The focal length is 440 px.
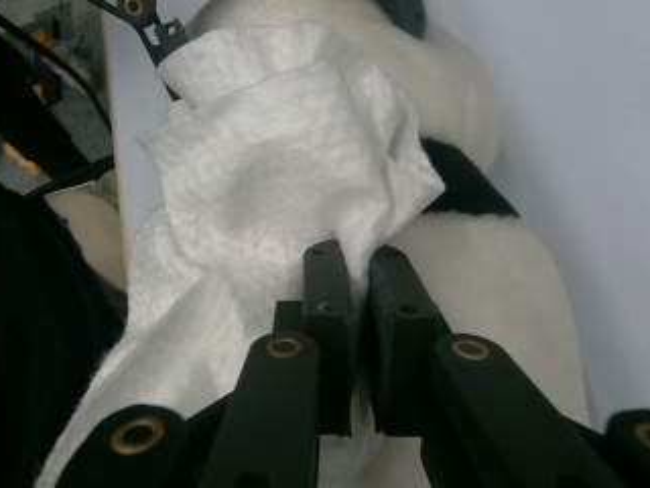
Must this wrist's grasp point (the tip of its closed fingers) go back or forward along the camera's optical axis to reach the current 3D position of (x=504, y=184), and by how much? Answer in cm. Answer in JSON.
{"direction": "forward", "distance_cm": 12.1}

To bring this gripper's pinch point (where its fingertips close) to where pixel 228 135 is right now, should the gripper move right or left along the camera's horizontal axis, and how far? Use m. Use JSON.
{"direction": "left", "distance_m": 0.030}

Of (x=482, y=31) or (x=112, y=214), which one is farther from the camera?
(x=112, y=214)

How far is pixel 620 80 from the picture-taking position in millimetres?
239

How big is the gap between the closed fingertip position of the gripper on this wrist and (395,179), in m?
0.028

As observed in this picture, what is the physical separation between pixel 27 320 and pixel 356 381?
302 mm

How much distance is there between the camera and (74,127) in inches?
44.86

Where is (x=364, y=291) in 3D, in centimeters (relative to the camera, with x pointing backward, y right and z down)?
(-9.9, 0.9, 1.1)

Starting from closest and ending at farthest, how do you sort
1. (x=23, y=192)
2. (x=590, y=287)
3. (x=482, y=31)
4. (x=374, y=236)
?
(x=374, y=236) < (x=590, y=287) < (x=482, y=31) < (x=23, y=192)

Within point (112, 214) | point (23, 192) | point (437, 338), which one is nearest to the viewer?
point (437, 338)

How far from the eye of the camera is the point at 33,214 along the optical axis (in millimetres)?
360

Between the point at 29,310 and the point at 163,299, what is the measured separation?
0.809 feet

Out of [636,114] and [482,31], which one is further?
[482,31]

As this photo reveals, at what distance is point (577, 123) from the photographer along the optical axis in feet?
0.776

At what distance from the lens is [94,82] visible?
116.5cm

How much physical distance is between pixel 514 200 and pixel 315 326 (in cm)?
18.7

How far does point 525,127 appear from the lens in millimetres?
241

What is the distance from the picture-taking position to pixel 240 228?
0.114 metres

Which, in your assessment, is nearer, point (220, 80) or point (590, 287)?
point (220, 80)

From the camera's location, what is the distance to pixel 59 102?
117.1 cm

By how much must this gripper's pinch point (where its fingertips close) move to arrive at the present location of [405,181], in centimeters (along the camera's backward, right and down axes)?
(0.0, 1.6, -2.4)

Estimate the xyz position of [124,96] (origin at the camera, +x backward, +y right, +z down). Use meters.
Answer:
(-0.290, -0.135, -0.099)

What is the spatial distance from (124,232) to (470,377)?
24.6cm

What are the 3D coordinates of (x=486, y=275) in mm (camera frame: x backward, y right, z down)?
(-131, 47, 9)

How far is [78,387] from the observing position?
30.7 cm

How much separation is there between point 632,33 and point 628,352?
17.1 cm
